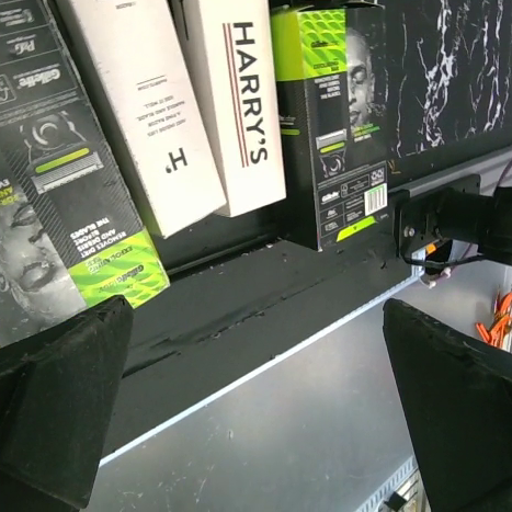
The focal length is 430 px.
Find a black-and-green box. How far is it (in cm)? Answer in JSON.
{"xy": [328, 50], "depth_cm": 31.2}
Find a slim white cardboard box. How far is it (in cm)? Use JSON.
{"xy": [118, 32], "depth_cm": 23.5}
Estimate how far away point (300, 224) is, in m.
0.36
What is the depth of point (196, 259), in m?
0.35
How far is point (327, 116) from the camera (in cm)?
32.7
